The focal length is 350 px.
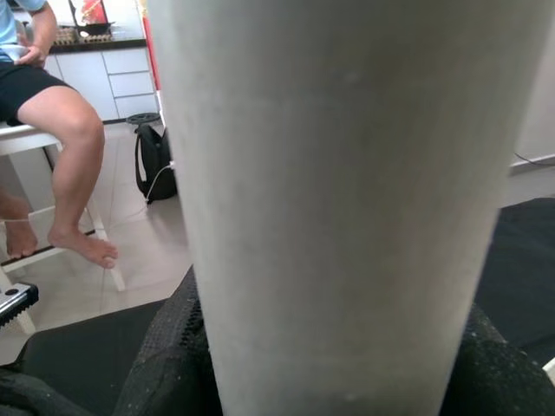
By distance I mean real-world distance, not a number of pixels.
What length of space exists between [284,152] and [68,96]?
110.7 cm

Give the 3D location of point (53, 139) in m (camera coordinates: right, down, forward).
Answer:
(-0.624, -0.184, 0.980)

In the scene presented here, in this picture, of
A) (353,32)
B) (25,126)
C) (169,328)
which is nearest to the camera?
(353,32)

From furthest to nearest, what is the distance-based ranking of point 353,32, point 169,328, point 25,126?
1. point 25,126
2. point 169,328
3. point 353,32

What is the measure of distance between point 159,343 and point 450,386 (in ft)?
0.171

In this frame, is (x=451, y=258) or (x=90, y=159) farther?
(x=90, y=159)

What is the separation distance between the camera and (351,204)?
0.044m

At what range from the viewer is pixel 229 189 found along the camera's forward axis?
4.7 cm

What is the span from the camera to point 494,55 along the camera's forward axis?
1.54 inches

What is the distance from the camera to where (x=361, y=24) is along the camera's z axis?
1.42 inches

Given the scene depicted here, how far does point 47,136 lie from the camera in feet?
3.186

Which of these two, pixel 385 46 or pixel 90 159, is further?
pixel 90 159

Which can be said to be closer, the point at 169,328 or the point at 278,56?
the point at 278,56

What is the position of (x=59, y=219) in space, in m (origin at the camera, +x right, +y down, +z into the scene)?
(-0.625, 0.041, 1.010)

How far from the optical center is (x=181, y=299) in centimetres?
7.1

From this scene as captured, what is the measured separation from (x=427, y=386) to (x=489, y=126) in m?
0.043

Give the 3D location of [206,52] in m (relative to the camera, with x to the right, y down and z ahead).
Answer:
(-0.008, -0.018, 0.041)

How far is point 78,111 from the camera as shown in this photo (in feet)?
3.070

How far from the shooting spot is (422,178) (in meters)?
0.043

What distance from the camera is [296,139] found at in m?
0.042

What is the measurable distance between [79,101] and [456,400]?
3.645 ft

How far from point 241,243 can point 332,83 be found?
25 millimetres
